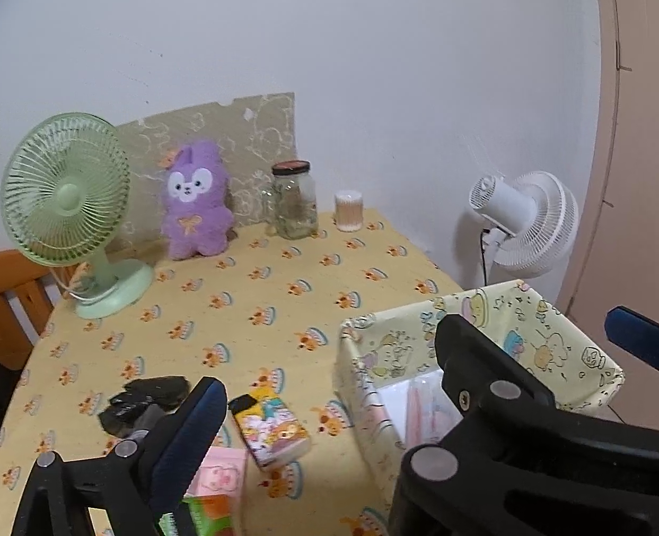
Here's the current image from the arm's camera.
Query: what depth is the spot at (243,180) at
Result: 0.663 meters
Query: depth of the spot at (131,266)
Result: 0.540 meters
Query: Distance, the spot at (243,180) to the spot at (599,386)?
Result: 0.686 meters
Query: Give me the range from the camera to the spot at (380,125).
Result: 0.686 meters
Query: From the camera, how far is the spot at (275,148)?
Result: 0.651 meters
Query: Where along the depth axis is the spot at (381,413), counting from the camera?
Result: 0.178 meters
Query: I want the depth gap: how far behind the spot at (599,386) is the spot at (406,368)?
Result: 0.101 meters
